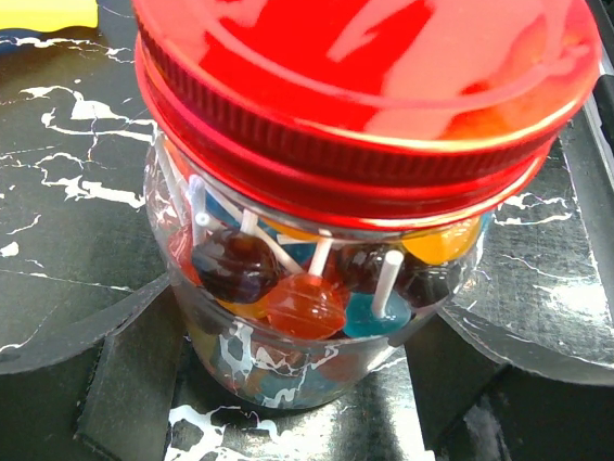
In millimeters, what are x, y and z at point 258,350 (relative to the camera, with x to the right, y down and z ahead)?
(-11, 27, 94)

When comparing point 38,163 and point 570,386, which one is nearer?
point 570,386

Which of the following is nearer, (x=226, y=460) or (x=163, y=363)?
(x=163, y=363)

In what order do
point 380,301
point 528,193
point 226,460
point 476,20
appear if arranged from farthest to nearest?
point 528,193 → point 226,460 → point 380,301 → point 476,20

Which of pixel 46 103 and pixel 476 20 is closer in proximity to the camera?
pixel 476 20

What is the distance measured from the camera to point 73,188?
18.5cm

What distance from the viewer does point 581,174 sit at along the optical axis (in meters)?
0.250

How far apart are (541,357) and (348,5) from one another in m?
0.069

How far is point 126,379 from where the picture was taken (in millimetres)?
91

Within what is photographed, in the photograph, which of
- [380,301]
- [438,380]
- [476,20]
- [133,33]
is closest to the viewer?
[476,20]

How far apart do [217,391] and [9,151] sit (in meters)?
0.146

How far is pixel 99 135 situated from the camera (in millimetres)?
202

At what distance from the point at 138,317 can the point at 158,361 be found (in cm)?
2.1

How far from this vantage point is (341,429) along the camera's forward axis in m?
0.150

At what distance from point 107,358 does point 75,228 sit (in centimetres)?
11.4

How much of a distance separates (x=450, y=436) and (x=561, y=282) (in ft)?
0.419

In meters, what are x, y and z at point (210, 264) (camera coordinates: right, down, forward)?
(-0.017, 0.006, 0.076)

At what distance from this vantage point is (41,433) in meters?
0.063

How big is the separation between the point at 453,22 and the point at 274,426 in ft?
0.449

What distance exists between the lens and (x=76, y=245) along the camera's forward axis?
17.2 centimetres

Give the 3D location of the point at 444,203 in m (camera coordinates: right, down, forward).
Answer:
(0.018, -0.003, 0.055)

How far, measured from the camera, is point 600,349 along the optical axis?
0.179 m

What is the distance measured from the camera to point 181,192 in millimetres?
74
